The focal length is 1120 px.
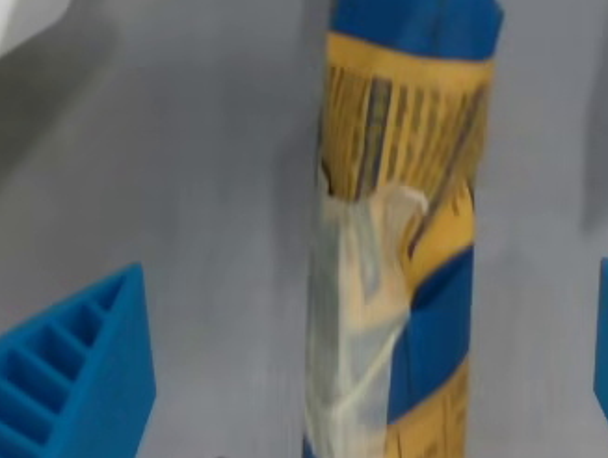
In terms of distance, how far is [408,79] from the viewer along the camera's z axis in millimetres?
178

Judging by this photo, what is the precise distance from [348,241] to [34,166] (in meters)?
0.07

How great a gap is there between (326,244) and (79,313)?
6.5 centimetres

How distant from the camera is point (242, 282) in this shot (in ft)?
0.76

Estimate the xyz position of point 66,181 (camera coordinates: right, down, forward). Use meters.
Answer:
(-0.046, -0.009, 0.225)

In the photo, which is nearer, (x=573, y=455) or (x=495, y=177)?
(x=495, y=177)

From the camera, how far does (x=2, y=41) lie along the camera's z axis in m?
0.17

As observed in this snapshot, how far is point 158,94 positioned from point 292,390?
68 mm

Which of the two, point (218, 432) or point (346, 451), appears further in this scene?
point (218, 432)

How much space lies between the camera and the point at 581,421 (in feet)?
0.78

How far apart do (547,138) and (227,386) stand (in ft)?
0.28

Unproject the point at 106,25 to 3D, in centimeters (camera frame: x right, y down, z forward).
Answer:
(-3.6, -3.7, 21.3)

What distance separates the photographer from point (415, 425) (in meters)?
0.21

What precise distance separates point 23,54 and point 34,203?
2.9 cm

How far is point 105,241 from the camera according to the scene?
22.9 centimetres

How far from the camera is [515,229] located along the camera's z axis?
0.733 feet

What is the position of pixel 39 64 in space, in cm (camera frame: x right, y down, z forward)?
(-4.9, -3.1, 21.6)

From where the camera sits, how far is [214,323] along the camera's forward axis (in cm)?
23.4

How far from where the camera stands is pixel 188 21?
0.696 ft
